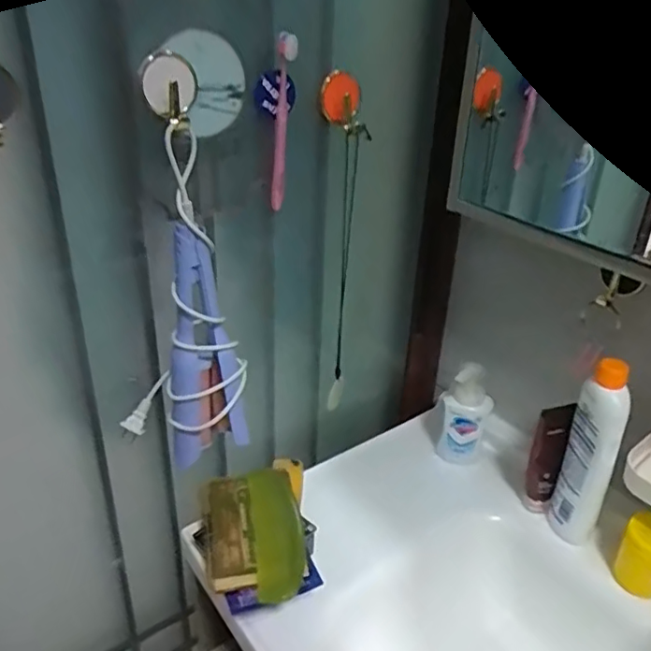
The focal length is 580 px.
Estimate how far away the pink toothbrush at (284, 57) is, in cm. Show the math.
Opposite edges: (286, 31), (279, 210)
Real span across the view ≈ 19.4 cm
Span in the image = √((286 − 279)² + (210 − 31)²) = 179 px
Depth = focal length × real span / span in the image = 580 × 19.4 / 179 = 62.9 cm
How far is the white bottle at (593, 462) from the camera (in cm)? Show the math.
Opposite edges: (618, 359), (567, 542)
Real span across the view ≈ 23.0 cm
Span in the image = √((618 − 567)² + (542 − 359)²) = 190 px
Depth = focal length × real span / span in the image = 580 × 23.0 / 190 = 70.2 cm
